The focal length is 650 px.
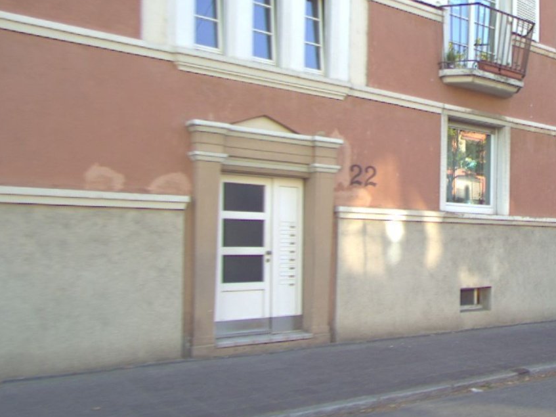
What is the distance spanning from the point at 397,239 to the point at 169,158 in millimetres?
3619

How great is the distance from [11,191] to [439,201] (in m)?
6.07

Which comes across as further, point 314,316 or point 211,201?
point 314,316

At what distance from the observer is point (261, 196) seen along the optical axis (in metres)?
8.97

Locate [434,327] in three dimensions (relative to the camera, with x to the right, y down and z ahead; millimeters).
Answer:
(2498, 1825, 10100)

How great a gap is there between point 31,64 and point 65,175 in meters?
1.13

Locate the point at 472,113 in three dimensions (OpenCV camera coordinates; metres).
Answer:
(3.25, -1.55, 10.61)

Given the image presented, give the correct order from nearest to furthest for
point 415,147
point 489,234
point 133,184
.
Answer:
point 133,184 → point 415,147 → point 489,234

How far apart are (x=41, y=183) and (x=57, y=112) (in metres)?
0.75

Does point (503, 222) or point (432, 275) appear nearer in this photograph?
point (432, 275)

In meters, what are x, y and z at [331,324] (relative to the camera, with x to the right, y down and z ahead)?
(0.77, 1.58, 9.18)

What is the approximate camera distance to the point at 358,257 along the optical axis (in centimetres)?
937

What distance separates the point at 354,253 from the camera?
30.7ft

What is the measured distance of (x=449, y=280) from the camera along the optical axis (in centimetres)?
1029

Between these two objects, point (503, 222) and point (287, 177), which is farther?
point (503, 222)

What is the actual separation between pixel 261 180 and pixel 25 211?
2895 millimetres

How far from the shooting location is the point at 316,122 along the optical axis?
29.9 feet

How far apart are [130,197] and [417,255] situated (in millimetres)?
4462

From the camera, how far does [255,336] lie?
8.50 meters

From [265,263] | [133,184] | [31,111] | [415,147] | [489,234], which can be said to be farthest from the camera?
[489,234]

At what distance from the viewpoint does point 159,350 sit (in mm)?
7884

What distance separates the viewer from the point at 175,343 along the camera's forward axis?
7997mm

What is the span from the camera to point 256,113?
8.67 m
